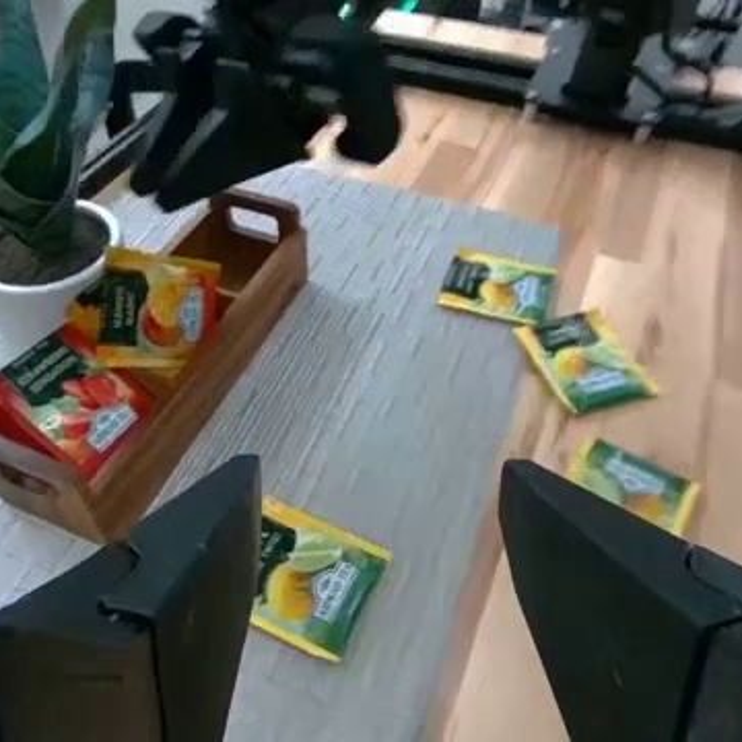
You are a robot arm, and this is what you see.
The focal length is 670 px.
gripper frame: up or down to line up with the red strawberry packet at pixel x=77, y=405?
down
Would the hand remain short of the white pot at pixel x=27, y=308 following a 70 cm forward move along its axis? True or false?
false
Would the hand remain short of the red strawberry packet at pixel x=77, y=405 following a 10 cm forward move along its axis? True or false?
true
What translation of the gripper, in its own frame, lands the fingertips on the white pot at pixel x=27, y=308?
19.0 cm left / 4.0 cm down / 28.3 cm forward
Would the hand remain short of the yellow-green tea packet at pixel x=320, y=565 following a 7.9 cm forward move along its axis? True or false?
true
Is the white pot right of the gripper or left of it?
left
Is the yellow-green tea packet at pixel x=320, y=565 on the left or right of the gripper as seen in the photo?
left
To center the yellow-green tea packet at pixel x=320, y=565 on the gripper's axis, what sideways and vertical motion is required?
1.7 cm left / 15.4 cm down
